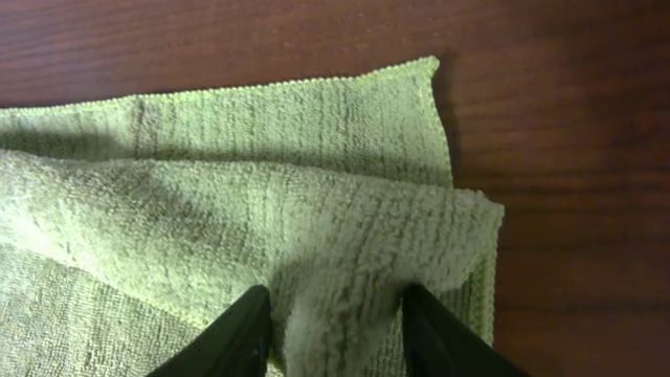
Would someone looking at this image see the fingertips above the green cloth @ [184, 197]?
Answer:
No
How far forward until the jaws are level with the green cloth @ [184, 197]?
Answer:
Roughly 36 mm
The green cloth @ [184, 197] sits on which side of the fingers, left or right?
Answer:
Left
